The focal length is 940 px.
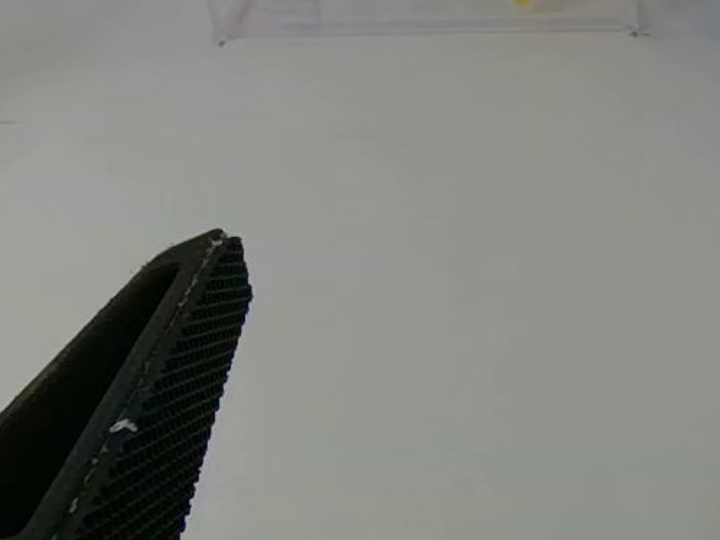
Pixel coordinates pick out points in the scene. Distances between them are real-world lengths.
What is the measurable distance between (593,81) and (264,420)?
0.848 feet

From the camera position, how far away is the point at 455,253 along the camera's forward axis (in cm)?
36.3

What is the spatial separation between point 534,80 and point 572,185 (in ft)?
0.326

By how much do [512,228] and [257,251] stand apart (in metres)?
0.100

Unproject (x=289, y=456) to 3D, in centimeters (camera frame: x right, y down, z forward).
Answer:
(-2.0, 5.7, 29.1)

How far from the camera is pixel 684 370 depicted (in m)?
0.296

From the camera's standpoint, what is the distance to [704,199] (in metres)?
0.371

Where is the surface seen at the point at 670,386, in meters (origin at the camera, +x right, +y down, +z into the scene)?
(0.100, 0.037, 0.291)

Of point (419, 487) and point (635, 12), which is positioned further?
point (635, 12)

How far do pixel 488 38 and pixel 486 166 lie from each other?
13.5 centimetres

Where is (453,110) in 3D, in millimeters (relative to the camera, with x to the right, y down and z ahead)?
(46, -77, 453)

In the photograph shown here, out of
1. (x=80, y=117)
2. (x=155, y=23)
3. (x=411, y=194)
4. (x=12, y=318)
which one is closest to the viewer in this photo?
(x=12, y=318)

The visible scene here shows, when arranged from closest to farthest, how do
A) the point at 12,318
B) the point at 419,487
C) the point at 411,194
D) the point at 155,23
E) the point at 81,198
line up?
the point at 419,487 < the point at 12,318 < the point at 411,194 < the point at 81,198 < the point at 155,23

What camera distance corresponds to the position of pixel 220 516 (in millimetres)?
277

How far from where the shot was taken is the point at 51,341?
351 millimetres

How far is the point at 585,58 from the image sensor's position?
48.5 cm

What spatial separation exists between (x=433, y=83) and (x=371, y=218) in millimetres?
123

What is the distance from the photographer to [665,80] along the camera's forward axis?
456 millimetres

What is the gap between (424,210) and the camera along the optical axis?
1.278ft

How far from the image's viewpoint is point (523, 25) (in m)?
0.522

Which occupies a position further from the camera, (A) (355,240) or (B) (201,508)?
(A) (355,240)

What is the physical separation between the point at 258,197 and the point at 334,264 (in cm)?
6.4

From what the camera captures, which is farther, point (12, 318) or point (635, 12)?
point (635, 12)
